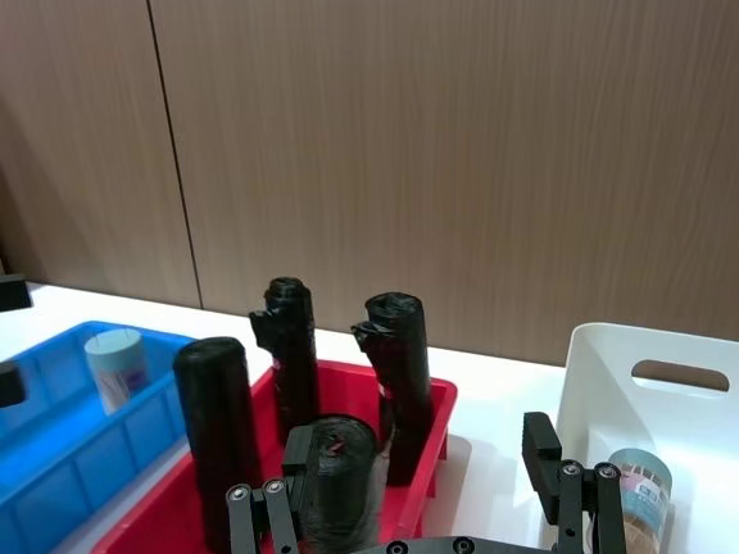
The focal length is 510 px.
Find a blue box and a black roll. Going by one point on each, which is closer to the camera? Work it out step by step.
Blue box: pixel (69, 454), depth ≈ 36.8 cm
Black roll: pixel (209, 368), depth ≈ 31.2 cm
Compare the depths: 31.2 < 36.8
Closer to the camera: black roll
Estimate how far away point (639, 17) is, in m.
0.460
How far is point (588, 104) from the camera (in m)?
0.499
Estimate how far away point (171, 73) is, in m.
0.629
